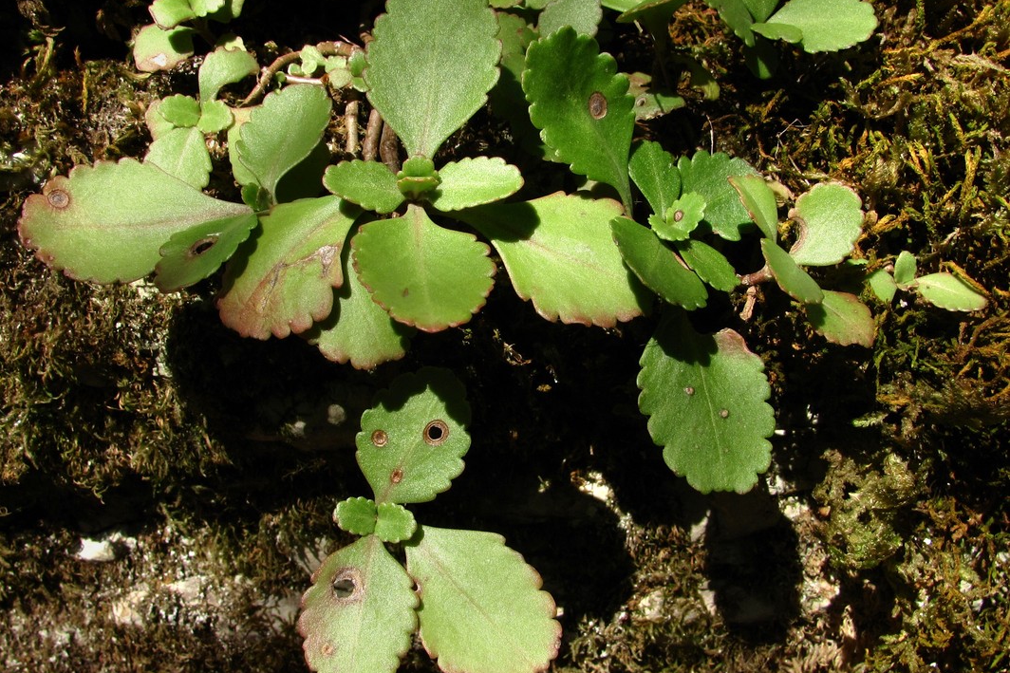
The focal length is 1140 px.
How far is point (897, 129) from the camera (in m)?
0.291
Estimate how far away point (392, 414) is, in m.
0.269
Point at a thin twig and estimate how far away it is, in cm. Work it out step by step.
Pixel: (296, 56)
Edge pixels: (239, 103), (347, 41)
Size in the image = √((347 − 239)² + (103 − 41)²) = 125 px
Real size ≈ 3.2 cm
Distance = focal length × real size ÷ size in the image = 1140 × 3.2 ÷ 125 = 29.2 cm
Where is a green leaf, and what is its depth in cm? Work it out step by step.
Pixel: (114, 218)
Edge pixels: (18, 234), (243, 205)
Size in the image = √((243 − 18)² + (234 − 205)²) = 227 px
Real size ≈ 5.2 cm
Distance = focal length × real size ÷ size in the image = 1140 × 5.2 ÷ 227 = 26.1 cm
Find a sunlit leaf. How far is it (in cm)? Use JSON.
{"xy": [432, 55], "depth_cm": 26.3}
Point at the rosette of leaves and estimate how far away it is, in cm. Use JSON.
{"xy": [420, 565], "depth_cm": 27.1}
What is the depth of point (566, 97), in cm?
25.9
